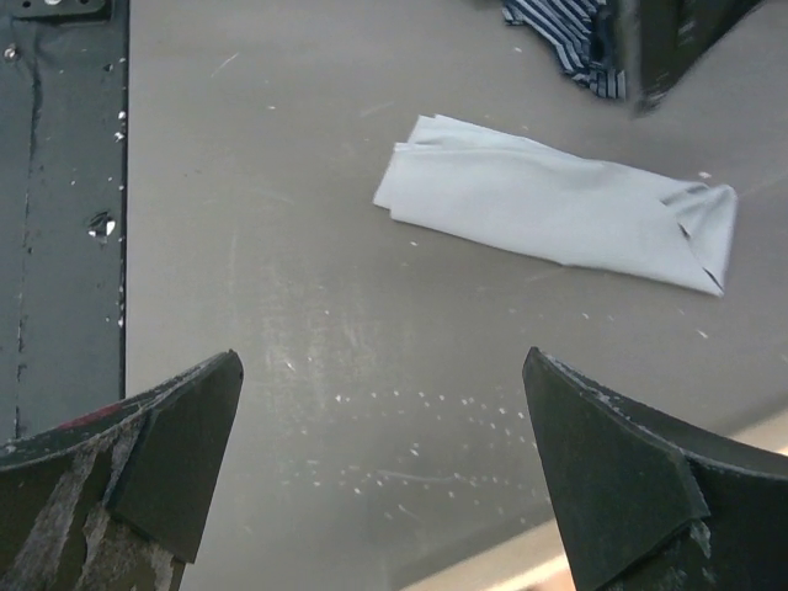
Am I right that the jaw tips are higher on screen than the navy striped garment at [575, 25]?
No.
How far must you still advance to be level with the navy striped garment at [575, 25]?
Looks like 286 millimetres.
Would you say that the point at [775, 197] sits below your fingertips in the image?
No.
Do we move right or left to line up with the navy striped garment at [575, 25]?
Easy: right.
